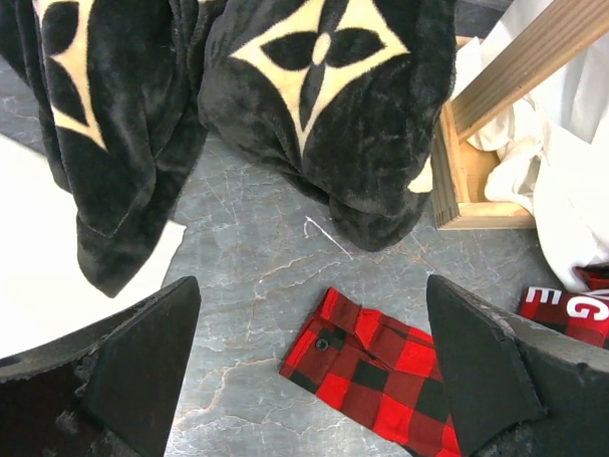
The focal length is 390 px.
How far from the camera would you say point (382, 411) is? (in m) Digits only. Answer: 0.381
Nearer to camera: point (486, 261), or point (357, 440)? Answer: point (357, 440)
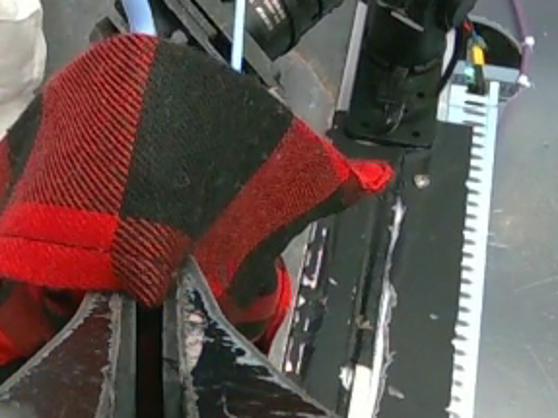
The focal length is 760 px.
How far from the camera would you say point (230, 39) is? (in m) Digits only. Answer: 0.356
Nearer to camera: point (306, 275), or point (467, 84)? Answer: point (306, 275)
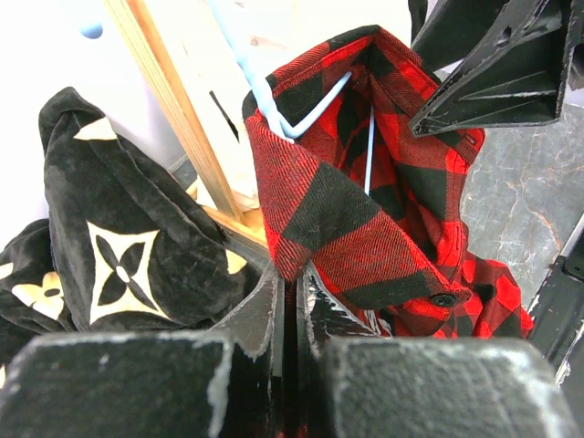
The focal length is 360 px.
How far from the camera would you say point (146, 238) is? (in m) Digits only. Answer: 0.496
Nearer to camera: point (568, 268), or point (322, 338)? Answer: point (322, 338)
